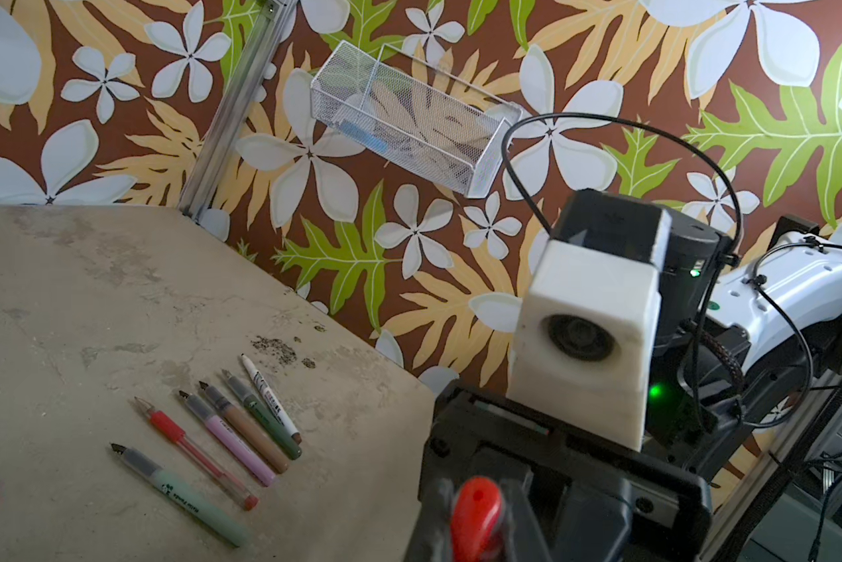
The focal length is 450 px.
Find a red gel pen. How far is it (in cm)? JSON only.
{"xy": [159, 419], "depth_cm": 37.2}
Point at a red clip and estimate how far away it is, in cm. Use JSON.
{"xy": [477, 510], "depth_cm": 7.7}
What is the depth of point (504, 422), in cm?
16.0
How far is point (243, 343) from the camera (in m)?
0.532
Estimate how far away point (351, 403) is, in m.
0.549
